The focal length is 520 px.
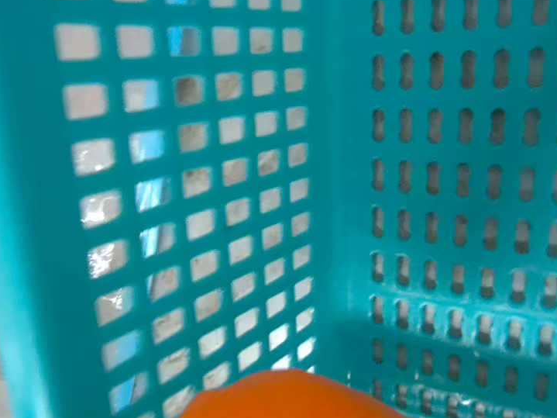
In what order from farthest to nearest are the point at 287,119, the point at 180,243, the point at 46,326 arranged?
the point at 287,119
the point at 180,243
the point at 46,326

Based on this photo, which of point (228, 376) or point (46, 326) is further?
point (228, 376)

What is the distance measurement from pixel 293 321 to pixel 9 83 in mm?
104

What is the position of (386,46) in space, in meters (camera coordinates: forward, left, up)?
(0.155, -0.032, 0.045)

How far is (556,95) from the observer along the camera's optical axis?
138mm

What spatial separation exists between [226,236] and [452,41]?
0.081m

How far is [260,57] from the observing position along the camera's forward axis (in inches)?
5.56

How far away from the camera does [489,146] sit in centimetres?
14.9

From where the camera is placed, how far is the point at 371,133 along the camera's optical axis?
0.534ft

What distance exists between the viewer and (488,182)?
6.02 inches

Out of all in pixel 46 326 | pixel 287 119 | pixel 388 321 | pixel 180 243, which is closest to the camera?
pixel 46 326

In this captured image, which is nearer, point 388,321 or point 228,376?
point 228,376

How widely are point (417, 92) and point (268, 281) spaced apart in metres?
0.068

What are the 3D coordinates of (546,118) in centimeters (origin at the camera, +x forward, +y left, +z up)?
(14.1, -7.4, 2.3)

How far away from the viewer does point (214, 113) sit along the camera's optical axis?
13.2 centimetres

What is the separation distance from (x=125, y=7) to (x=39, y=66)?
0.023 metres

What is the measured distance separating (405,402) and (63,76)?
0.150m

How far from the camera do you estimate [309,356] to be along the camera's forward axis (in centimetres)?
17.6

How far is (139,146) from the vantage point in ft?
0.384

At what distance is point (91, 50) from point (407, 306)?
121 mm

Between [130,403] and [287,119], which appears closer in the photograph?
[130,403]

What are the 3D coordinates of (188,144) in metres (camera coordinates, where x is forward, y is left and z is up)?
(0.127, 0.021, 0.014)

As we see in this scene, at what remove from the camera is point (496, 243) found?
0.156m
